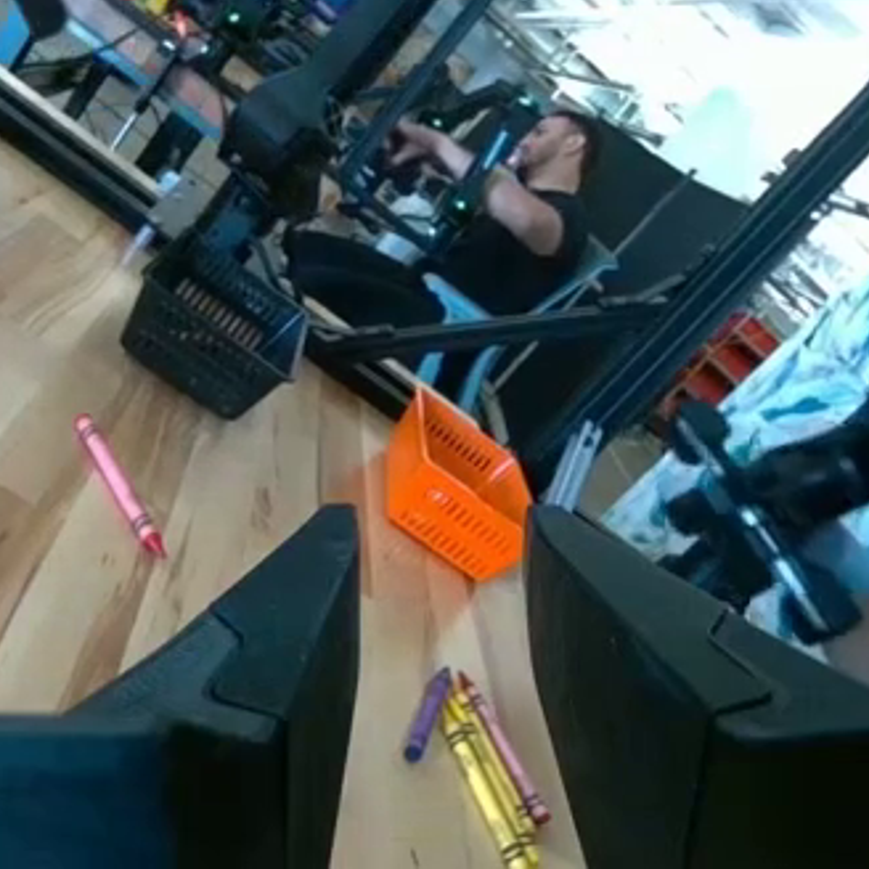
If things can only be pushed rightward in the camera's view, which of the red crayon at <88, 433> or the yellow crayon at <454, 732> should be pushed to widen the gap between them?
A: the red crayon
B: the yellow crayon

B: the yellow crayon

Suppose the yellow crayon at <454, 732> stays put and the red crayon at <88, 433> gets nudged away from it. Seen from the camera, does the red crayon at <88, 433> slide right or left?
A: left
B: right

A: left

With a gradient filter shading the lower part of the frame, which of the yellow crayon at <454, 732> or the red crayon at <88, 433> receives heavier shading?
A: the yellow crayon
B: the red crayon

A: the yellow crayon

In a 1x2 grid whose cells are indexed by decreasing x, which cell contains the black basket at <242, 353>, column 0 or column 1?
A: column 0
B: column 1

B: column 1

